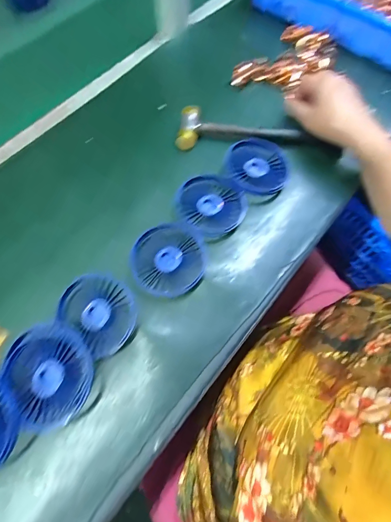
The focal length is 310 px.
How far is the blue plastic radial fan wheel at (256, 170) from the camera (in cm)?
42.3
